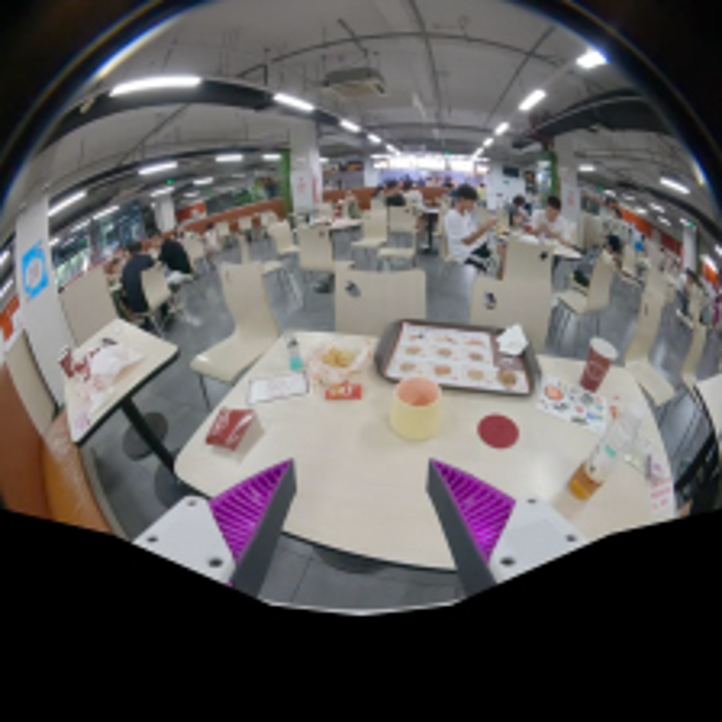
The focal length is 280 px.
Q: Can you tell how far pixel column 185, row 317 is from the camera, in centimetres?
A: 324.7 centimetres
Q: Find a red packet. Give the pixel, then the depth in centimetres.
A: column 233, row 427, 52.9 centimetres
Q: Distance of pixel column 275, row 330 from the lens, in centimetres?
A: 149.5 centimetres
Q: Give the pixel coordinates of a translucent cup.
A: column 417, row 407
